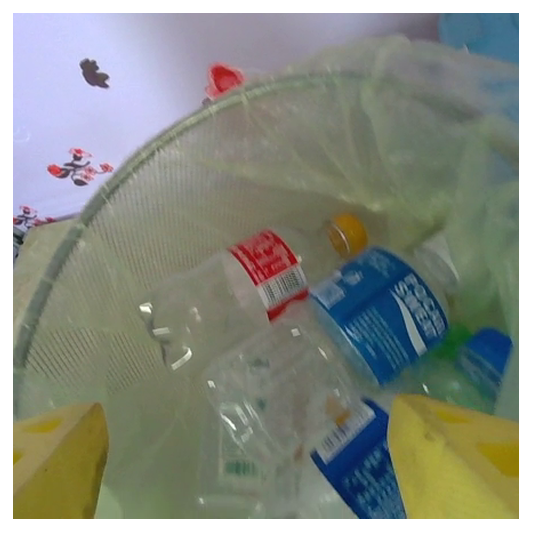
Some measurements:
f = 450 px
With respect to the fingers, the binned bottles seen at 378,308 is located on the right.
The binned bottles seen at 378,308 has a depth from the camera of 21.6cm.
